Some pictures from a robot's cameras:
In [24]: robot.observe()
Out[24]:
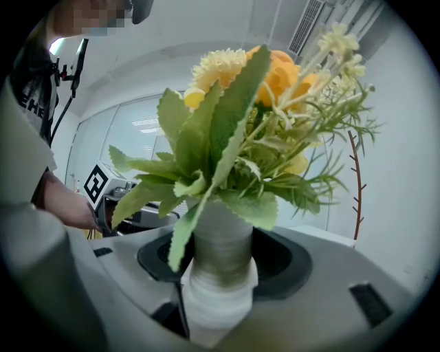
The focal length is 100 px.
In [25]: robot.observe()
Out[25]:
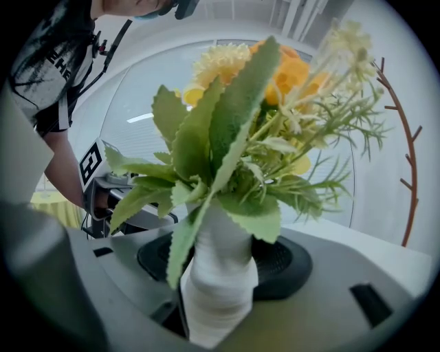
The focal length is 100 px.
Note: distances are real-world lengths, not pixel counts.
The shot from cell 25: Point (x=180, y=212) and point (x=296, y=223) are 63 cm apart.
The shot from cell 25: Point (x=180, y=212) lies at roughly 50 cm from the camera.
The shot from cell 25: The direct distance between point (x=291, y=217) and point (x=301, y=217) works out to 7 cm.
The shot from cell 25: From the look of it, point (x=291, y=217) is 49 cm from the camera.
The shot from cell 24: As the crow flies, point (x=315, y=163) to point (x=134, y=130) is 241 cm.
